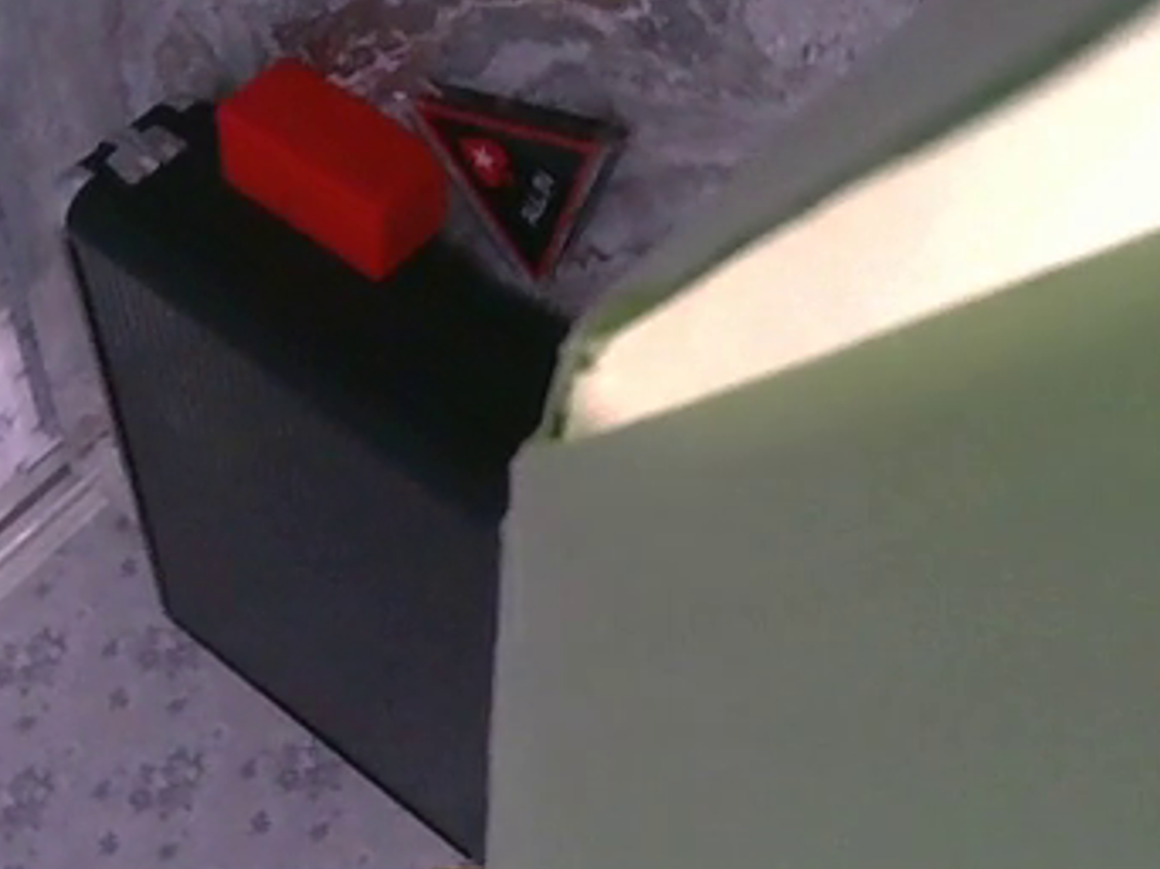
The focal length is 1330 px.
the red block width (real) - 39 mm
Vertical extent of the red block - 31 mm
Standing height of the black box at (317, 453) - 70 mm
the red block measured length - 67 mm
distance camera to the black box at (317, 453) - 384 mm
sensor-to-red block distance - 361 mm
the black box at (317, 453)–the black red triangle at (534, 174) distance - 106 mm
